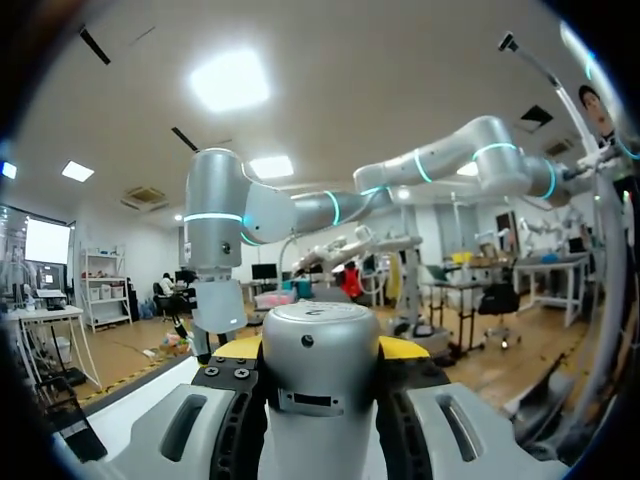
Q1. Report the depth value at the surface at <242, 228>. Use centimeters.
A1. I'd say 32.6cm.

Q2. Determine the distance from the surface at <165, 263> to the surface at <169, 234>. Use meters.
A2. About 0.855m apart.

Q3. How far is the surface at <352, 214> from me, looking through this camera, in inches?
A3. 22.1in.

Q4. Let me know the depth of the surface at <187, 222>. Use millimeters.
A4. Around 270mm.

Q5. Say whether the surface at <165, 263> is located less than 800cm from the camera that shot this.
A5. yes

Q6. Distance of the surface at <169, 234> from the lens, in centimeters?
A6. 488.3cm.

